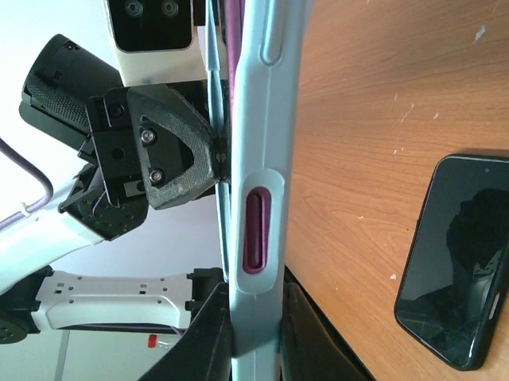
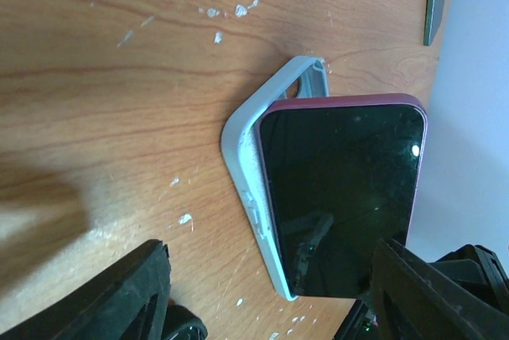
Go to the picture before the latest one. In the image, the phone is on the right.
